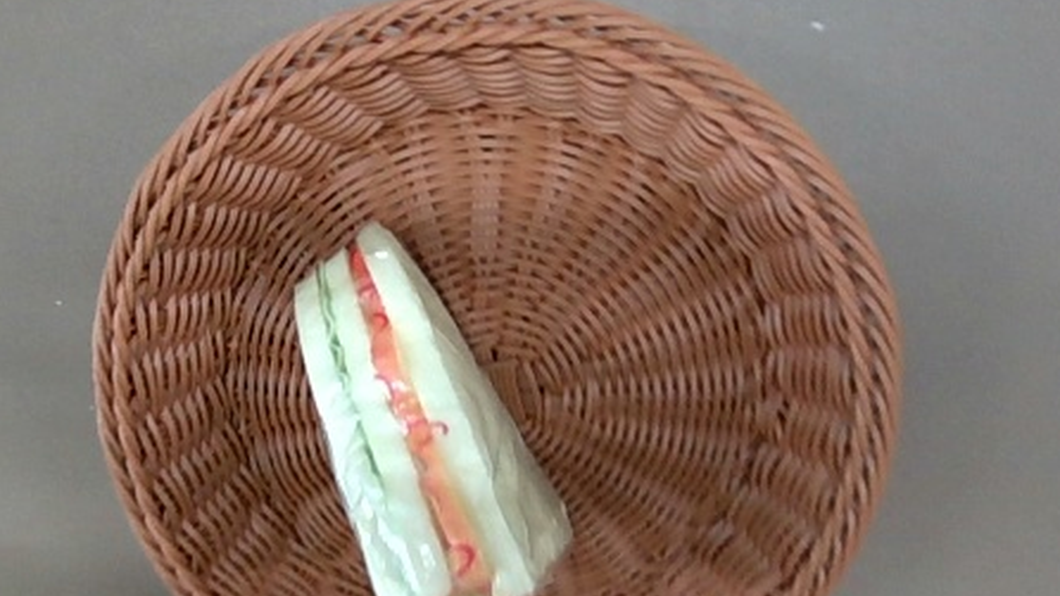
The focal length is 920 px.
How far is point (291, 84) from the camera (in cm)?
29.7
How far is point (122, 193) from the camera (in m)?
0.37
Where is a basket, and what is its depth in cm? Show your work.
Position in the image: (726, 279)
Endpoints: (127, 210), (863, 525)
Span in pixels = √((863 - 127)² + (525 - 210)²) = 801 px
Real span ≈ 28.5 cm
Depth = focal length × real span / span in pixels = 920 × 28.5 / 801 = 32.7 cm
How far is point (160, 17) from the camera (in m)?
0.34
